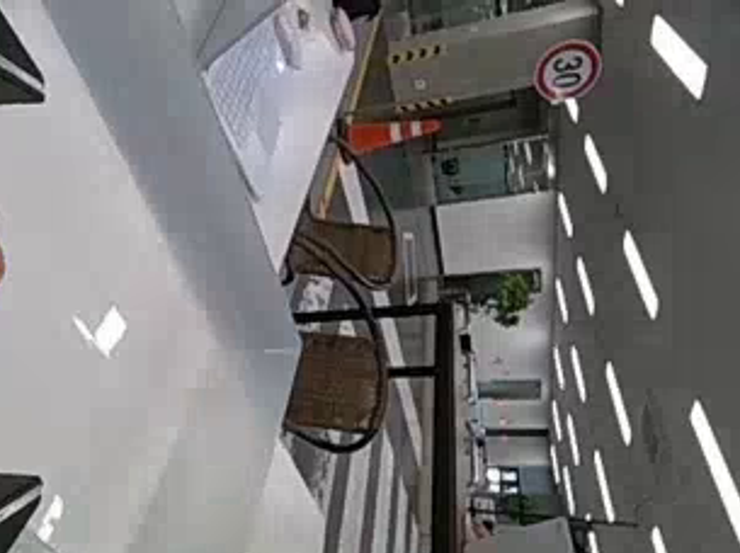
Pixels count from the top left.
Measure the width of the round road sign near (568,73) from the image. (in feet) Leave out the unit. 1.5
